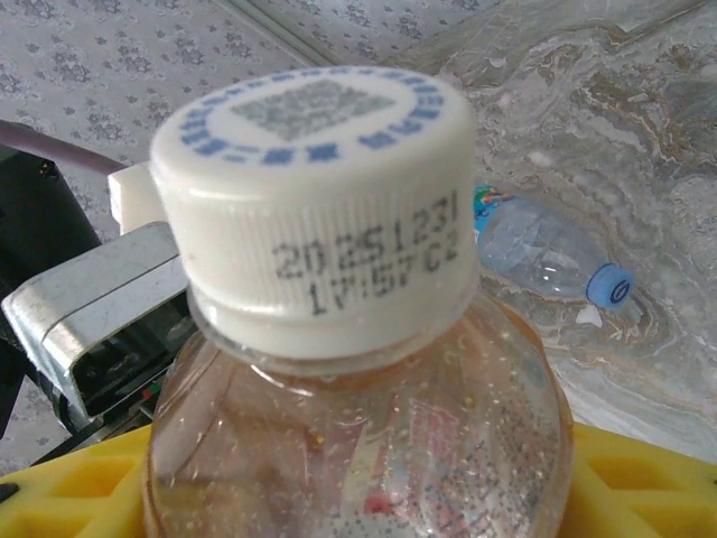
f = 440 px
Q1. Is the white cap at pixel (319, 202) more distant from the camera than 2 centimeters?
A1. Yes

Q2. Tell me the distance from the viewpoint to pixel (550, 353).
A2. 37.4 centimeters

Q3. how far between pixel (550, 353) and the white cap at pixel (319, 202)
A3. 37.5 centimeters

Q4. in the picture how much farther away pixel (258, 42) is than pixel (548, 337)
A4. 38.9 centimeters

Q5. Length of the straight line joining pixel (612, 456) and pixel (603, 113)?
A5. 42.8 centimeters

